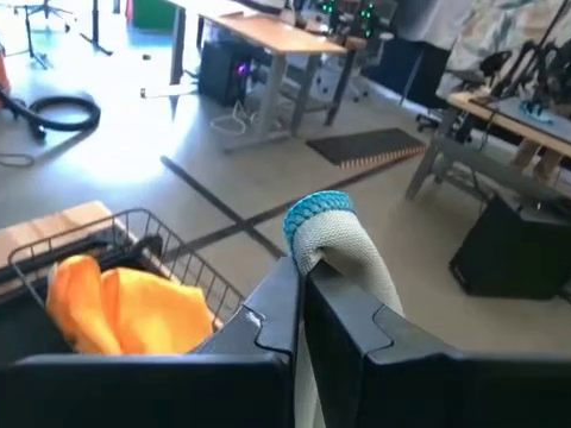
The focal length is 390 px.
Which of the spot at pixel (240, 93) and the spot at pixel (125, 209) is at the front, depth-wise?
spot at pixel (125, 209)
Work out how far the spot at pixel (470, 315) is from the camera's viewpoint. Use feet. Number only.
7.0
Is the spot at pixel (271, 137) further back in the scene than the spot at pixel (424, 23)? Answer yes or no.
no
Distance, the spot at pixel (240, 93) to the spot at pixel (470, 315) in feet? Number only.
8.6
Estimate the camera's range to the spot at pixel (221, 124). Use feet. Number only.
10.7
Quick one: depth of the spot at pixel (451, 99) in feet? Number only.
8.3
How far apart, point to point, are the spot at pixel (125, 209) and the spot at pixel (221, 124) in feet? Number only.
4.7
